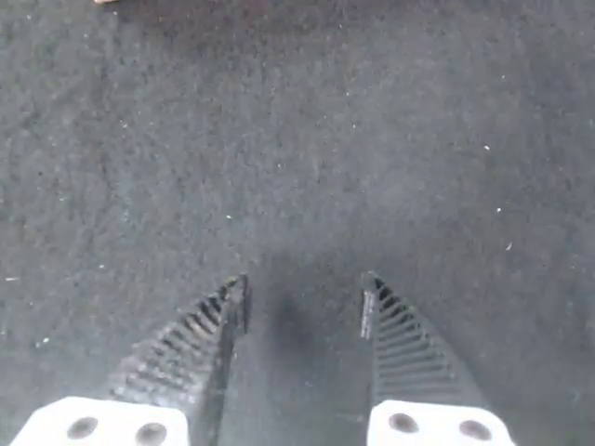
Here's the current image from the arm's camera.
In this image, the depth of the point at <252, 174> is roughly fifteen centimetres.
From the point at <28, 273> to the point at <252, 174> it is nine centimetres.
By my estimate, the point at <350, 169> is fifteen centimetres from the camera.
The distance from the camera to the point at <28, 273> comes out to fifteen centimetres.
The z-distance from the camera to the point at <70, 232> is fifteen centimetres.
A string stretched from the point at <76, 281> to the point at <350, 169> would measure ten centimetres.
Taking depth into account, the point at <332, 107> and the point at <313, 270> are six centimetres apart.
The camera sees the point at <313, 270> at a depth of fifteen centimetres.
